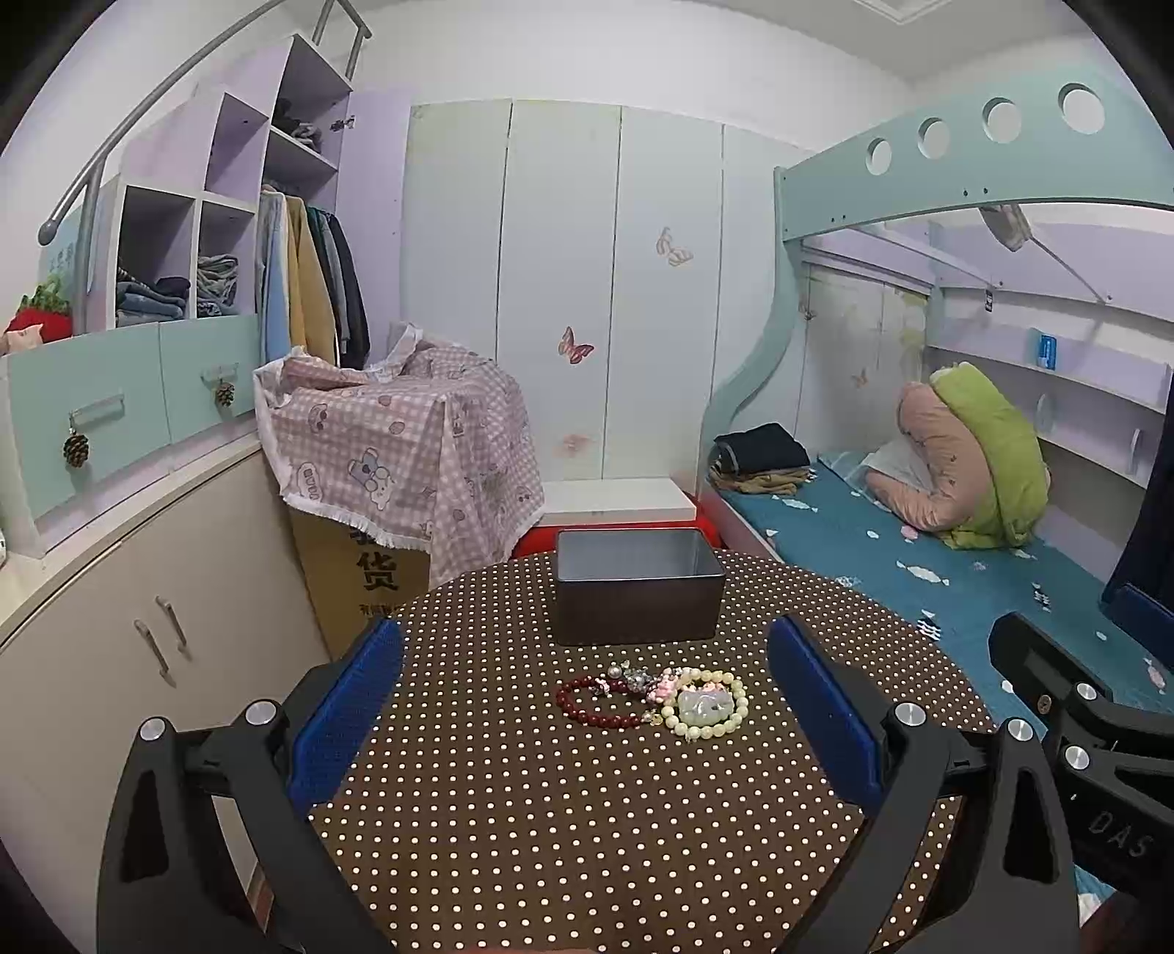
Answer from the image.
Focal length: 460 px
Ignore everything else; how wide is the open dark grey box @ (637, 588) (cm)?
14.1 centimeters
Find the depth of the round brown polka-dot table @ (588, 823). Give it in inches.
8.6 inches
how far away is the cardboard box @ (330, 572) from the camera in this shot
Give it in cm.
96.6 centimeters
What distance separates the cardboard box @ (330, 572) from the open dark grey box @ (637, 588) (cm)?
90.6 centimeters
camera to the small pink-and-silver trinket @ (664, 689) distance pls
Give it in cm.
31.2 centimeters
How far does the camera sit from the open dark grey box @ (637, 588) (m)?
0.361 meters
